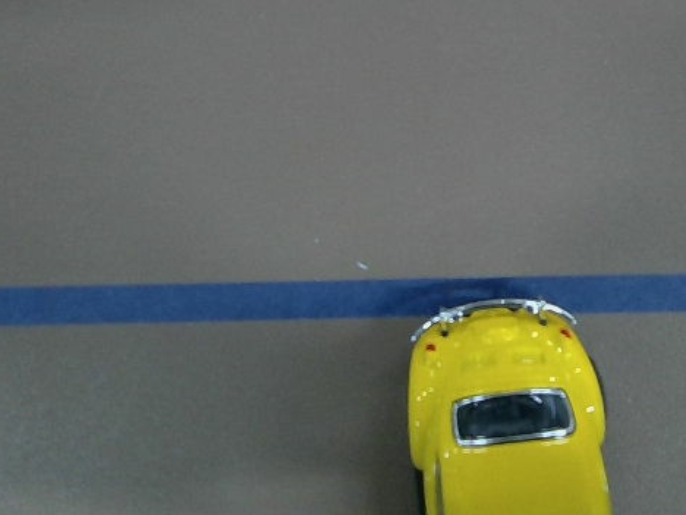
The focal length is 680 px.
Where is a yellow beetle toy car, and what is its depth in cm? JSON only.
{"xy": [507, 418], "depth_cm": 13.7}
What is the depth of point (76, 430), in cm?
18.1
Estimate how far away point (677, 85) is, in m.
0.191
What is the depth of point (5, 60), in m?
0.192
